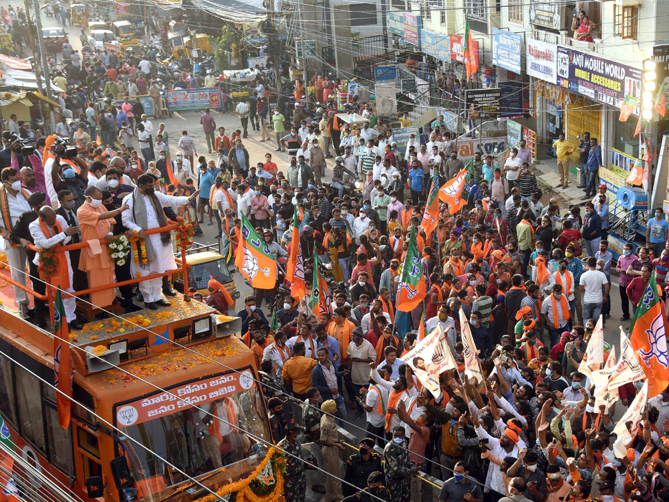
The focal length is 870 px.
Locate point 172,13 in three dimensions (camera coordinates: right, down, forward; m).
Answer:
(-10.56, -15.51, 56.44)

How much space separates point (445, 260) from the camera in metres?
15.4

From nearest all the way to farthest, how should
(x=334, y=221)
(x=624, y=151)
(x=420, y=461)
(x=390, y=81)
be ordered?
1. (x=420, y=461)
2. (x=334, y=221)
3. (x=624, y=151)
4. (x=390, y=81)

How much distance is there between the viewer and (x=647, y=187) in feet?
62.7

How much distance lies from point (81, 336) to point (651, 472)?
5.81m

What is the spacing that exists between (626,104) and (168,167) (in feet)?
36.8

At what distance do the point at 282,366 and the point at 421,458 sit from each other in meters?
2.63

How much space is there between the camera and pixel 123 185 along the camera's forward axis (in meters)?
10.6

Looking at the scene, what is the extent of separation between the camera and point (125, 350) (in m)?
8.12

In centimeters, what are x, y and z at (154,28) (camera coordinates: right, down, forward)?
(-1174, -1450, 5634)

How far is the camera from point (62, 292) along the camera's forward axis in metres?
8.39

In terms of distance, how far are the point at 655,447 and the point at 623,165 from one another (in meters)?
13.4

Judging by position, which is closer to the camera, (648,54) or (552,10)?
(648,54)

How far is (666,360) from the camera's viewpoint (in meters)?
9.87

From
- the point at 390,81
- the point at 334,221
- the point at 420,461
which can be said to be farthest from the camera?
the point at 390,81

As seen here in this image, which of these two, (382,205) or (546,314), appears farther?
(382,205)

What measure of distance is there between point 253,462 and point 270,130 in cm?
2641

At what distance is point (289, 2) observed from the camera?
38.7 meters

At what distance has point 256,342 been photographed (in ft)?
40.0

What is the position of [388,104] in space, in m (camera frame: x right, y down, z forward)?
(1.83, -4.92, 29.12)

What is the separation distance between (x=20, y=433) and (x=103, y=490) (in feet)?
7.23

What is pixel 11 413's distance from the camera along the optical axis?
958cm

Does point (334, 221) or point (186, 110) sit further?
point (186, 110)
